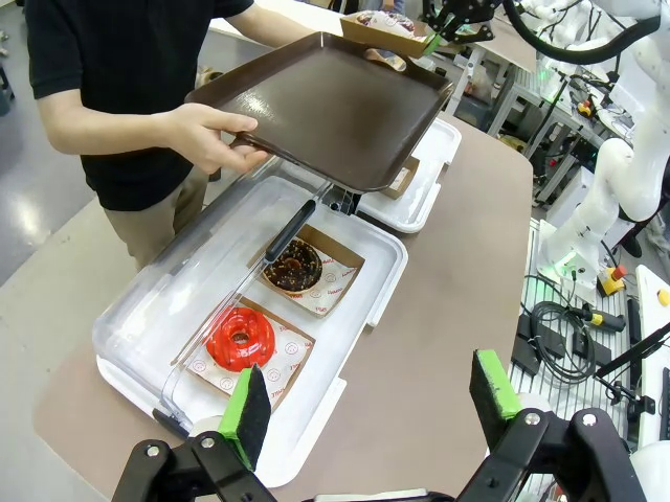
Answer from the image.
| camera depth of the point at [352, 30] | 50.7 centimeters. |
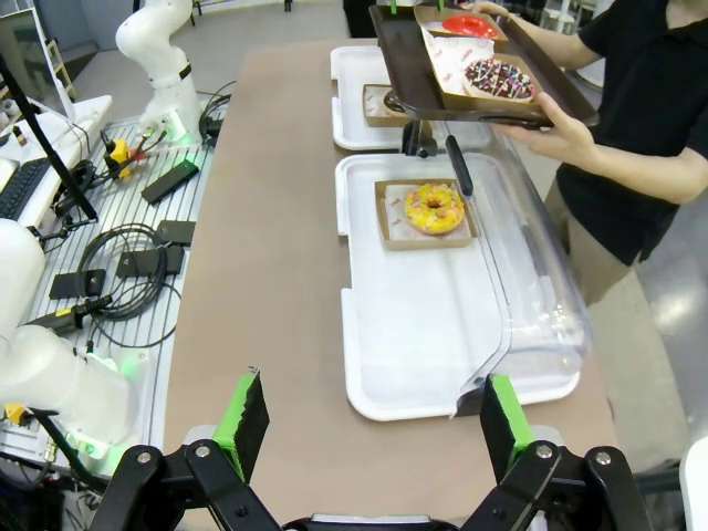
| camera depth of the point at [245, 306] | 55.3 centimeters. |
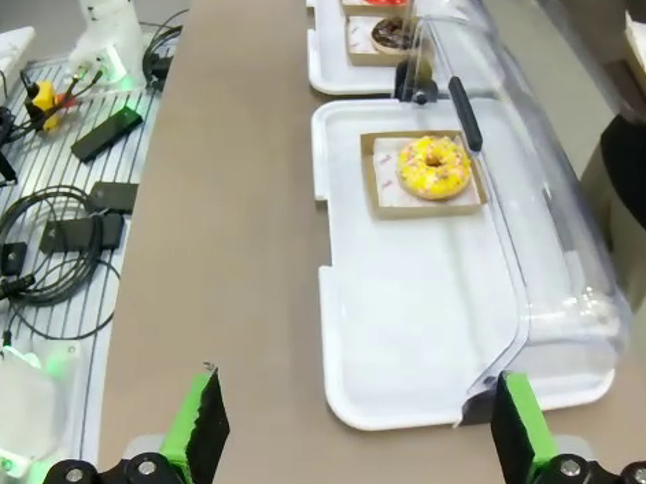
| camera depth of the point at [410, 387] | 47.7 centimeters. |
